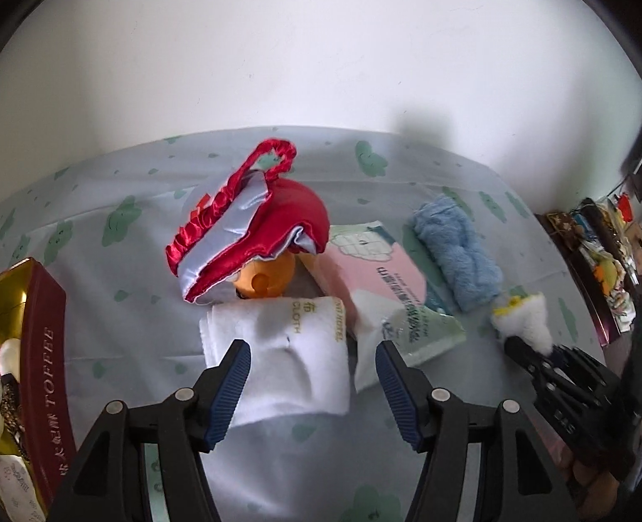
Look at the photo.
Relative to the spot at (231, 350), the spot at (366, 454) is further back by 2.6 centimetres.
From the viewpoint of this photo, the spot at (377, 303) is 14.7 centimetres away.
The real-world distance between the spot at (377, 303) and the spot at (258, 338) is approximately 7.1 centimetres.
Seen from the camera, the spot at (258, 338) lies at a depth of 12.9 centimetres.
The camera sees the spot at (279, 185) at a depth of 14.5 centimetres.
